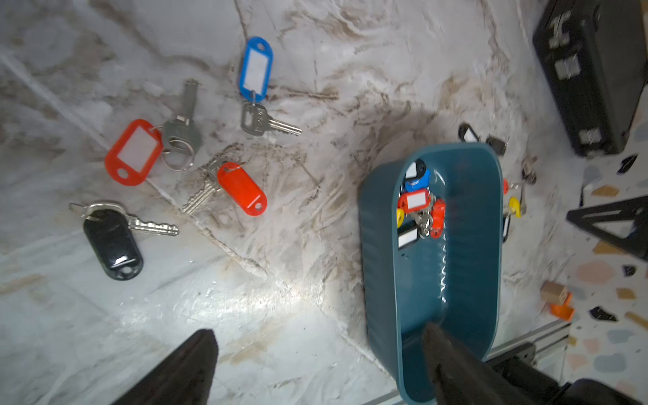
Suppose someone mistakenly exchanged the positions of the black-tagged key at (111,239) and the blue-tagged key at (257,62). Would the blue-tagged key at (257,62) end up on the right or left of the black-tagged key at (111,239) from this camera's view?
=> Left.
To shift the view from the blue-tagged key at (257,62) toward the black-tagged key at (111,239), should the camera pan right or left?
=> Left.
If the screen darkens row by row starting at the bottom, which of the blue-tagged key at (257,62) or the black-tagged key at (111,239) goes dark first?
=> The black-tagged key.
